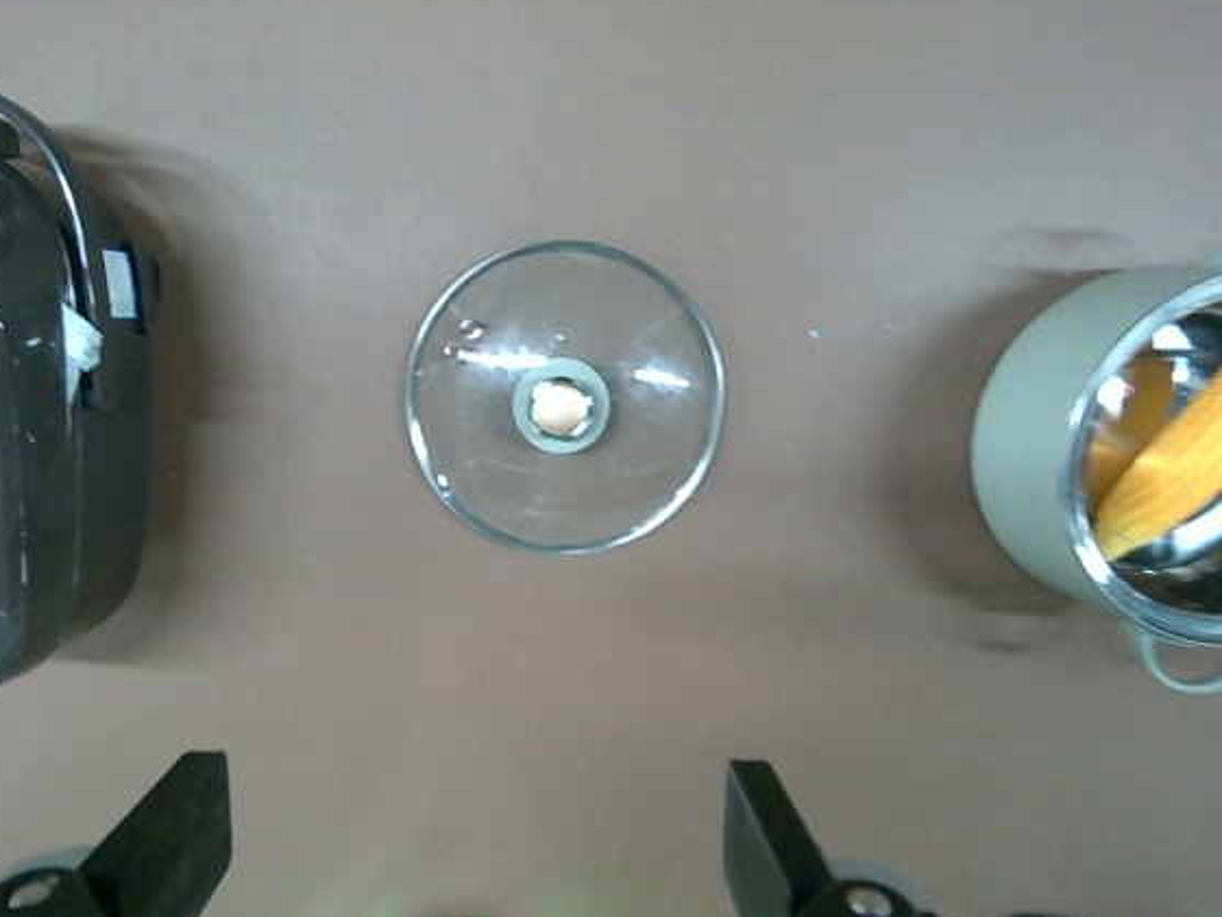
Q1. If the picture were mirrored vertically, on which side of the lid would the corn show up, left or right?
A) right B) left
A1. A

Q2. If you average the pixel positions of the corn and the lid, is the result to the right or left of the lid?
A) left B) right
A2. B

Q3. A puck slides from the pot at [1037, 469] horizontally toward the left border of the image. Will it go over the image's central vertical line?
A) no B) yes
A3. B

